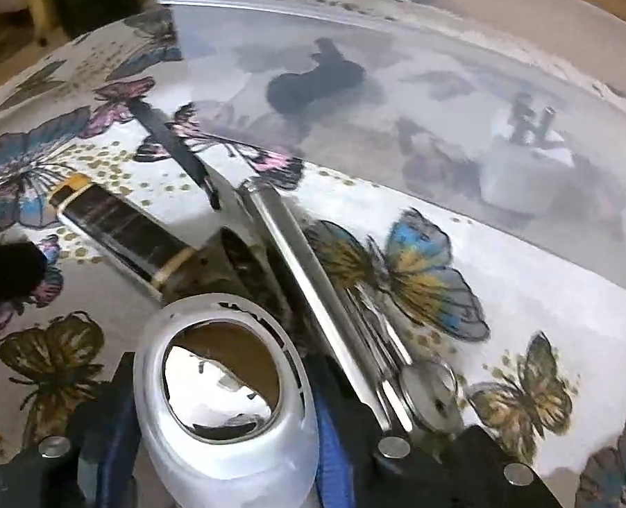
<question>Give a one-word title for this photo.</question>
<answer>Butterflies</answer>
<question>dist the spot at pixel (x=495, y=324) to the spot at pixel (x=89, y=335) (mm)?</question>
<answer>141</answer>
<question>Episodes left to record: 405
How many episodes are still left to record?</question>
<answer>405 episodes</answer>
<question>How far away from the viewer does the spot at pixel (x=495, y=324) sit (mm)?</question>
<answer>143</answer>
<question>From where this photo was taken, how far away is the butterfly cloth located at (x=544, y=302) (mm)?</question>
<answer>150</answer>
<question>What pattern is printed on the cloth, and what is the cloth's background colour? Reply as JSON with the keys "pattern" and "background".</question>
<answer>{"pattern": "butterflies", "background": "white"}</answer>
<question>the point located at (x=523, y=157) further than 300 millimeters from cam</question>
<answer>No.</answer>
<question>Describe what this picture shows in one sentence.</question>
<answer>A gripper reaches over a table covered with a white butterfly-patterned cloth, where some metal utensils, a dark-handled object and a translucent sheet are lying.</answer>
